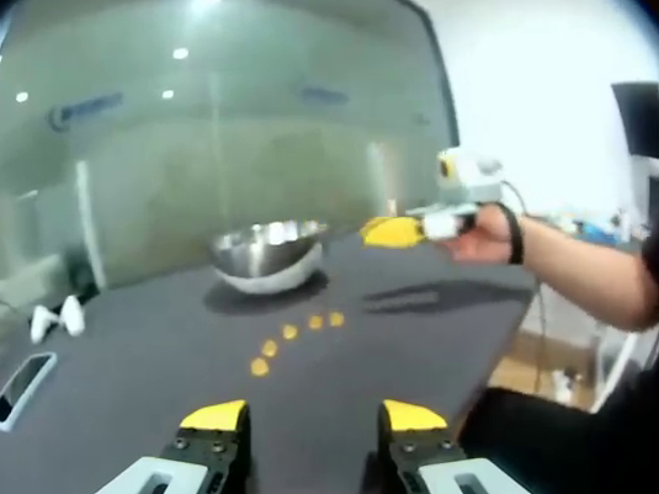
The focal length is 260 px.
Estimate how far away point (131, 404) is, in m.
0.17
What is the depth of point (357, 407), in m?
0.17
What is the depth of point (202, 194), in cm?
66.3
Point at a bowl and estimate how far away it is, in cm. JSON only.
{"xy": [270, 258], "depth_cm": 31.5}
